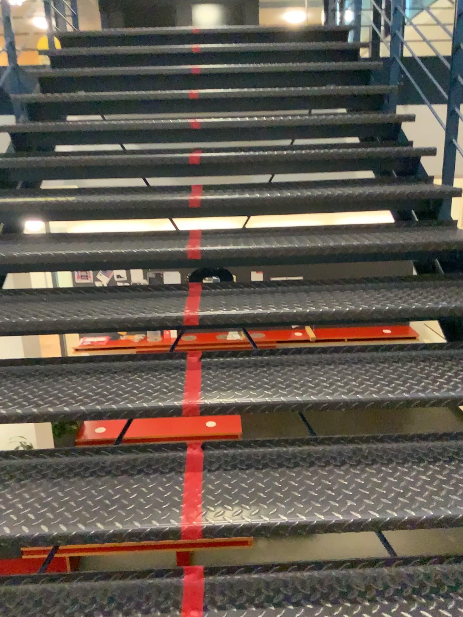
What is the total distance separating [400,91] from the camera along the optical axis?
2.89m

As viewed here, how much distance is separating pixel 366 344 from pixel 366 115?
162 cm

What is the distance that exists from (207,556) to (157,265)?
112 centimetres

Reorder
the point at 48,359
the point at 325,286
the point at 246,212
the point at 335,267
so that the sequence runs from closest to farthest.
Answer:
the point at 48,359 → the point at 325,286 → the point at 335,267 → the point at 246,212

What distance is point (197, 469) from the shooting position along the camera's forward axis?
1387 mm

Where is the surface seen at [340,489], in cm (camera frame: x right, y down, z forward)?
(28, 48, 131)

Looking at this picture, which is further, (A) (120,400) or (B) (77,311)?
(B) (77,311)

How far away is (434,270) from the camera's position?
205 cm

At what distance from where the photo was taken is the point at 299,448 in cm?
149

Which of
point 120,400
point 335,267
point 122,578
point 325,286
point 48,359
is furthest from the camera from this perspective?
point 335,267

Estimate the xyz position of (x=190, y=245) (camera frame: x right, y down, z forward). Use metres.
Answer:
(-0.16, -0.23, 2.11)

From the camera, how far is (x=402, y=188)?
231 centimetres

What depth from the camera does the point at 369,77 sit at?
3035 millimetres

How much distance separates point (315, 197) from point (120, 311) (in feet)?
3.49

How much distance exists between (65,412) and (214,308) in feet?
1.92

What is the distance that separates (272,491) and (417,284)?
0.99 metres

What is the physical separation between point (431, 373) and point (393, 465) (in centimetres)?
32

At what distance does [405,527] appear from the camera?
1.25 metres

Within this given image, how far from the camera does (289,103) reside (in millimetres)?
2846

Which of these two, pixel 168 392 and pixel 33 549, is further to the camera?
pixel 168 392

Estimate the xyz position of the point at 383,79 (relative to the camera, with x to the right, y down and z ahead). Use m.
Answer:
(0.89, -1.30, 2.99)

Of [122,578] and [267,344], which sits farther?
[267,344]

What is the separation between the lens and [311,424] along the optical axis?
1488 mm
